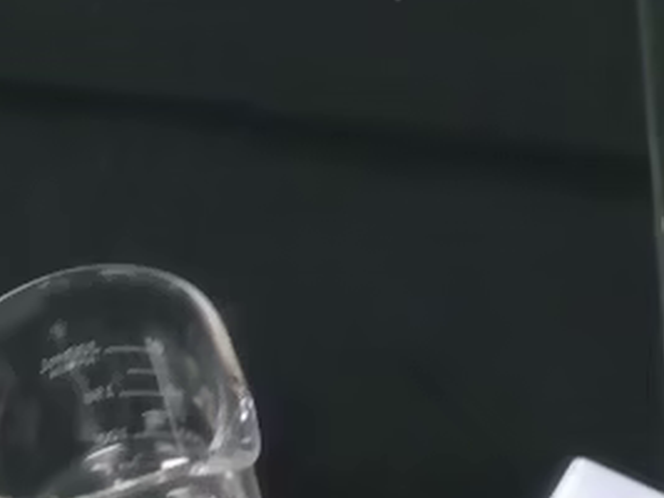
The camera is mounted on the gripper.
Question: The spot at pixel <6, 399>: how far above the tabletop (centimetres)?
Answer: 7.4

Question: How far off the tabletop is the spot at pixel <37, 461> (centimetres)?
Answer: 4.9

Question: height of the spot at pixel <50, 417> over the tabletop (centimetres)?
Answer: 5.9

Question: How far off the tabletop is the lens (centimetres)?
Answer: 35.8

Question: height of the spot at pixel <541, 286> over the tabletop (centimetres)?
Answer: 0.0

